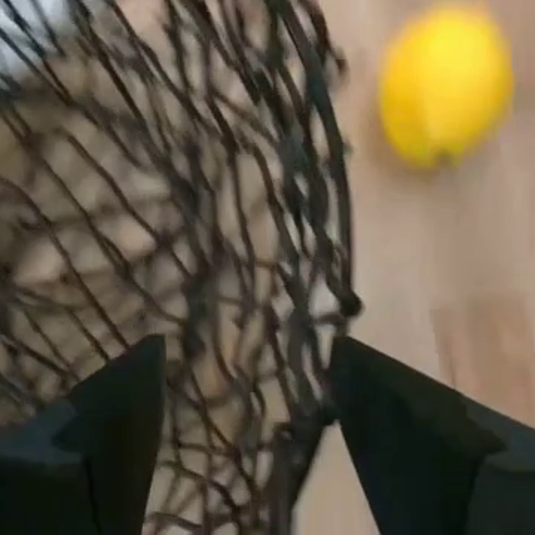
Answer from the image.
<question>State whether the basket at 39,180 appears to the left or right of the gripper in the photo.</question>
<answer>Left</answer>
<question>Compared with the basket at 39,180, which side is the lemon on in the image, left or right?</question>
<answer>Right</answer>
<question>Would the fingertips move past the lemon with the gripper advancing 210 millimeters?</question>
<answer>Yes</answer>
<question>Vertical direction only, in the image: which way is the basket at 39,180 from the lemon, up or down?</question>
<answer>Down</answer>
